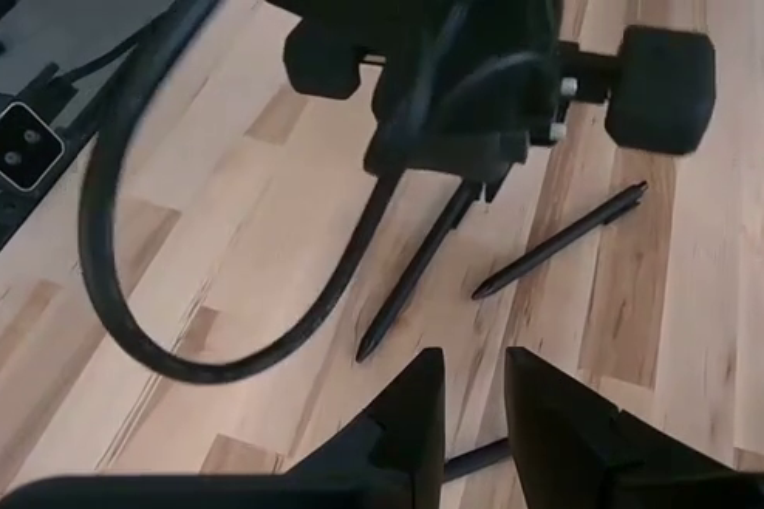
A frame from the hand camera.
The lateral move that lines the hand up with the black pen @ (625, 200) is 11.3 centimetres right.
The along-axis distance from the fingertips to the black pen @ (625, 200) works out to 22.6 centimetres.
